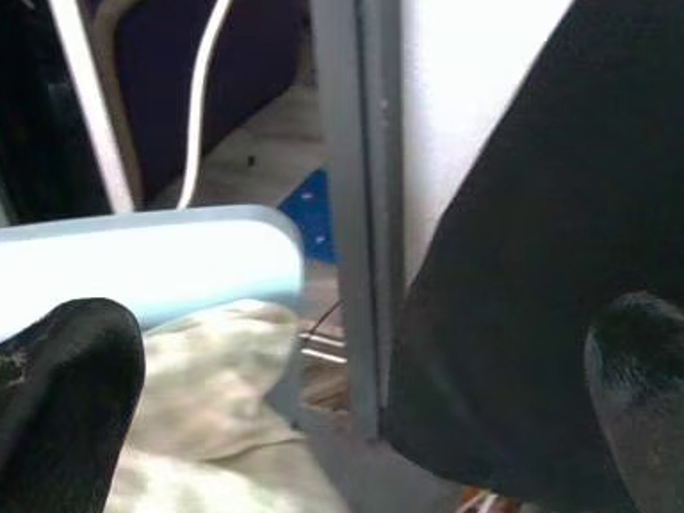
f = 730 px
The camera is separated from pixel (369, 301) by 88.2 cm.
In camera coordinates, pixel (97, 508) has a depth of 8.5 cm.
From the lens, pixel (335, 396) is about 102.4 cm away.
Pixel (259, 421) and pixel (97, 508) sit about 27.0 cm from each other.
